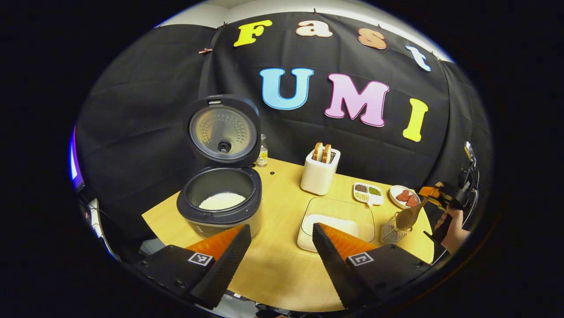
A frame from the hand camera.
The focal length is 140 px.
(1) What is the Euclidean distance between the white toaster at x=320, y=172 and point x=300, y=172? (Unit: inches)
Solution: 9.4
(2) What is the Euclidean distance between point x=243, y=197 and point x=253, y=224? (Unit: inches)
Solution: 6.4
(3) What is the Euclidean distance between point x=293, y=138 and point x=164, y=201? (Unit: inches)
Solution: 31.2
